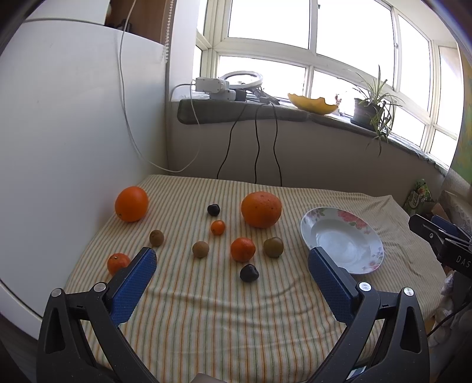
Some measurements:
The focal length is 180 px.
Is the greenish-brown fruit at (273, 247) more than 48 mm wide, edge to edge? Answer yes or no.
No

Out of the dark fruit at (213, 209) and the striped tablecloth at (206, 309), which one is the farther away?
dark fruit

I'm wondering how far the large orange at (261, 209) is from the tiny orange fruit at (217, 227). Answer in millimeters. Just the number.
80

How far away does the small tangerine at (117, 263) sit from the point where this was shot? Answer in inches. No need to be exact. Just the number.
8

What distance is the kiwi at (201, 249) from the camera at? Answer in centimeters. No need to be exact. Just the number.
26

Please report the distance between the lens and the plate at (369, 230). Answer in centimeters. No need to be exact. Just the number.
29

